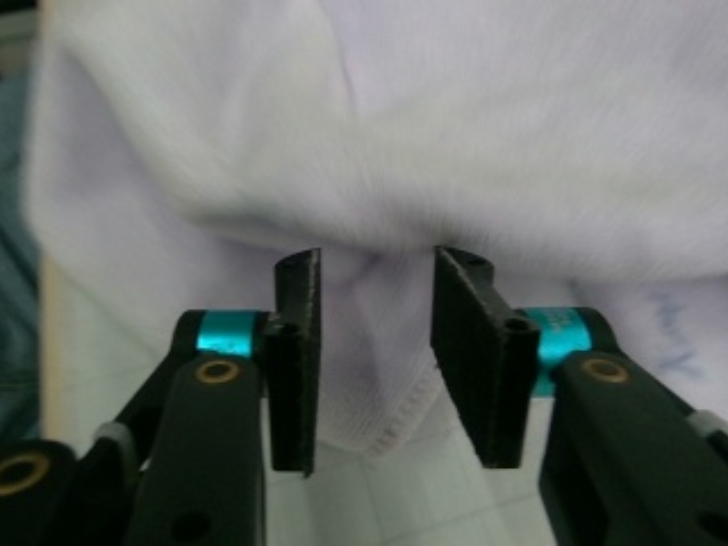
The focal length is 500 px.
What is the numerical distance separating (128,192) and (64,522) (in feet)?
0.388

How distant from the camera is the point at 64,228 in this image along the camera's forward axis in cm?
14.2

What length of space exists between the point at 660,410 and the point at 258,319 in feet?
0.194

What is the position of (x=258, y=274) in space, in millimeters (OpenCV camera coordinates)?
(-33, 0, 151)

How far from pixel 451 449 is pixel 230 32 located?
0.465 feet

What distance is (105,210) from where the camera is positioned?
0.146 metres

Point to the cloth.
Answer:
(528, 137)

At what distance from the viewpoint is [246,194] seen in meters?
0.124

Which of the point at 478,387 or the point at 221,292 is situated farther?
the point at 221,292

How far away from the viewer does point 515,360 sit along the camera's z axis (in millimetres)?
74

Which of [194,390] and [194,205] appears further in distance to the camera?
[194,205]

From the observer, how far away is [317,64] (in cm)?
16.2

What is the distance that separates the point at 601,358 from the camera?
7.6 centimetres

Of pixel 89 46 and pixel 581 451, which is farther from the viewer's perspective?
pixel 89 46

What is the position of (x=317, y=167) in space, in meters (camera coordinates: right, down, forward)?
(-0.012, -0.026, 0.120)

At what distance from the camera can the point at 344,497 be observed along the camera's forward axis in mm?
122

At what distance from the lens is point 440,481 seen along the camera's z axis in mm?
125

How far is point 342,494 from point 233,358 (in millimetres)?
67
